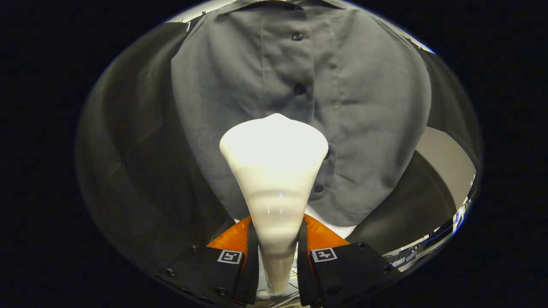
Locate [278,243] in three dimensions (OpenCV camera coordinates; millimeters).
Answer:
(1, 92, 103)

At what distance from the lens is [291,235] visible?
0.105 meters

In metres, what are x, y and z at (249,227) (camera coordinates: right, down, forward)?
(-0.027, 0.079, 0.114)

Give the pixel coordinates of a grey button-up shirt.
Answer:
(359, 106)

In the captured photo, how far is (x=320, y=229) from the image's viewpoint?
10.9cm

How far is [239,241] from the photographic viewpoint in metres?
0.093

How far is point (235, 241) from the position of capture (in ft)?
0.302

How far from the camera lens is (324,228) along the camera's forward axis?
0.110 metres

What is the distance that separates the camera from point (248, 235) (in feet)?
0.334

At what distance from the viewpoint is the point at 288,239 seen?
104 mm

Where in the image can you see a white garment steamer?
(274, 171)

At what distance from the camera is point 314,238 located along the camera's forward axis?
96 mm
